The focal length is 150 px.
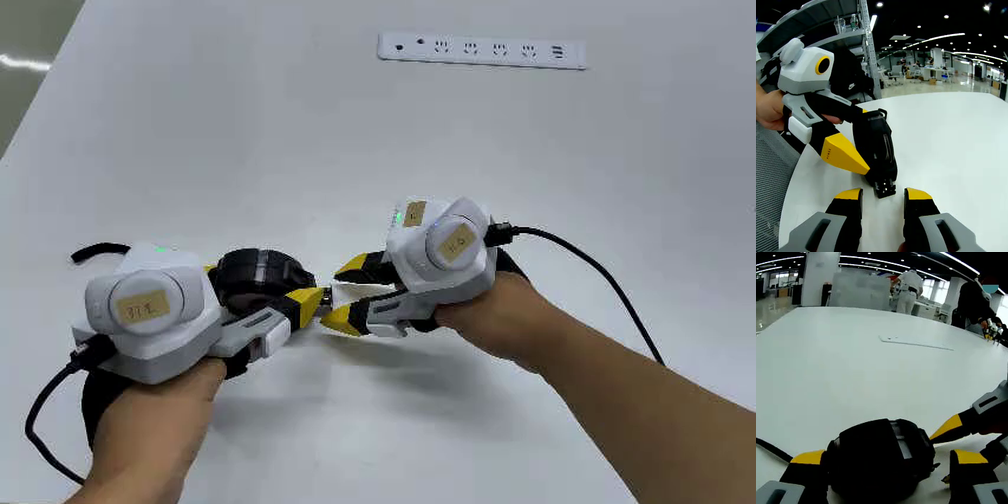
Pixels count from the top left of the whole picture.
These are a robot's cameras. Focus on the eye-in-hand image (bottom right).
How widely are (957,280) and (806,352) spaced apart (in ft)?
22.114

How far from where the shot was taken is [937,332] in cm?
76.5

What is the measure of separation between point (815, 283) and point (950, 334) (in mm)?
4008

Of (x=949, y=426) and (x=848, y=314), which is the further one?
(x=848, y=314)

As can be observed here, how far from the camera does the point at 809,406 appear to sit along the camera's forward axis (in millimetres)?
205

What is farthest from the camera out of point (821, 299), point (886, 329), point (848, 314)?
point (821, 299)

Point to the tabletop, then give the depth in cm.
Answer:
[813, 367], 28.9 cm

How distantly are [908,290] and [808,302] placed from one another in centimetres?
288.5

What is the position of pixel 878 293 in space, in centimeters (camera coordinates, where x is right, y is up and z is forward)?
(-3.5, 62.2, 98.8)

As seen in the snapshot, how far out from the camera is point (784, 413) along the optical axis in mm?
182

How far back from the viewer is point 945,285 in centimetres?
520.9

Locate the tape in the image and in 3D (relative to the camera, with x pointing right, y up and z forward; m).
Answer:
(875, 448), at (-0.005, -0.044, 0.087)

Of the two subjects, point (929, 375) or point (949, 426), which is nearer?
point (949, 426)

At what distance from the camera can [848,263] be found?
16.464ft

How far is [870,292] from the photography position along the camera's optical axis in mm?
973

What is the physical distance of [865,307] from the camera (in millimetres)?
999

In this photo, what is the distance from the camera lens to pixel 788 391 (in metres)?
0.219

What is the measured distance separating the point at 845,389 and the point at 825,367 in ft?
0.268

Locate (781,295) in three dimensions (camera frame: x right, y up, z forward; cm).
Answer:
(-352.9, 287.0, 376.9)
